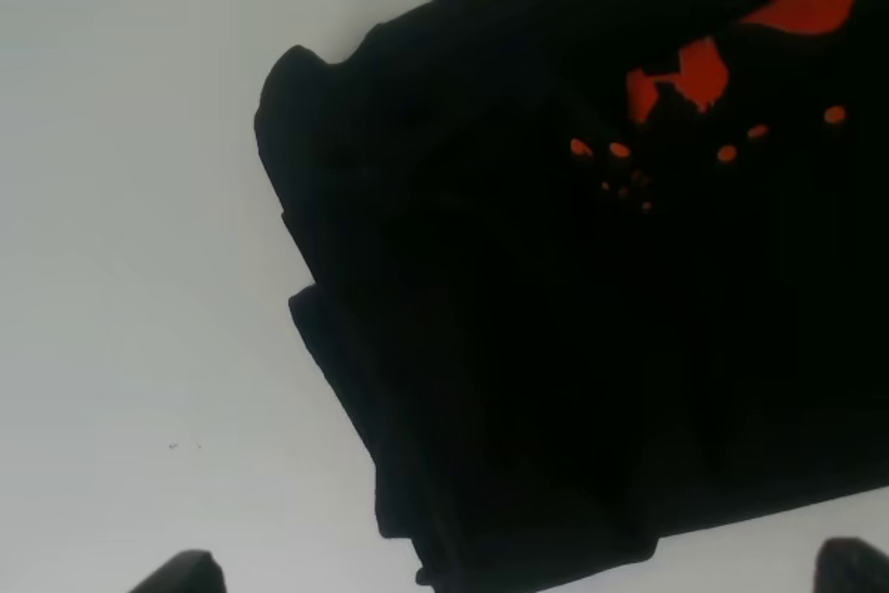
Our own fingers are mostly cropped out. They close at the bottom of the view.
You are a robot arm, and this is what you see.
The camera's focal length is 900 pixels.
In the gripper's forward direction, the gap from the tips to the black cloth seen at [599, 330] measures 4.6 in.
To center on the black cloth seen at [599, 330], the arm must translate right.
